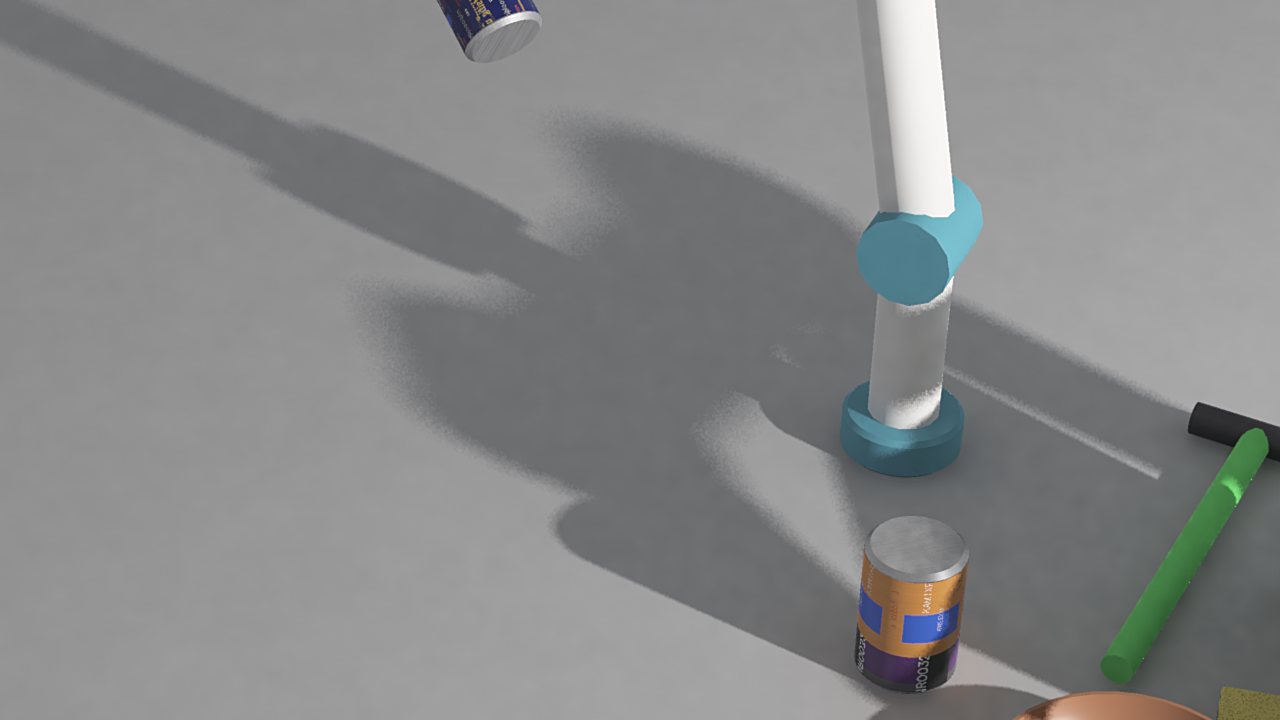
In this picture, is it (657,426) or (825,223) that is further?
(825,223)

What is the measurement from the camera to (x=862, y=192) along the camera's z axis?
2604mm

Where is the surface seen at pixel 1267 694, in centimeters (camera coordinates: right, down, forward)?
(44.3, 23.6, 200.8)

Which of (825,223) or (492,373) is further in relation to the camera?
(825,223)

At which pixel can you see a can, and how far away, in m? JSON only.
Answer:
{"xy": [911, 604], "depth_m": 1.986}

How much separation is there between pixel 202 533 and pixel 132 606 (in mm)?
97

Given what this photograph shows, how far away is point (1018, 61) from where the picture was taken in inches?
110.87

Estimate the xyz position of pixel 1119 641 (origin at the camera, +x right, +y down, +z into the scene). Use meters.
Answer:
(0.346, 0.203, 2.054)

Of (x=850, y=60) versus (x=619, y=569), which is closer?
(x=619, y=569)

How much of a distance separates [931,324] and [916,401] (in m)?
0.07

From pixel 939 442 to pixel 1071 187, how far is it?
0.47m

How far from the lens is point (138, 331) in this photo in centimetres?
238.9

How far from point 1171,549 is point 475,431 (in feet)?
1.83

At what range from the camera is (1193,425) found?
2.29 m

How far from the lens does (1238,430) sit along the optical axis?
2276 mm

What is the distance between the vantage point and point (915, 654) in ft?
6.60

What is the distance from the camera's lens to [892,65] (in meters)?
2.07

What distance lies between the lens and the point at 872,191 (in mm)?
2605
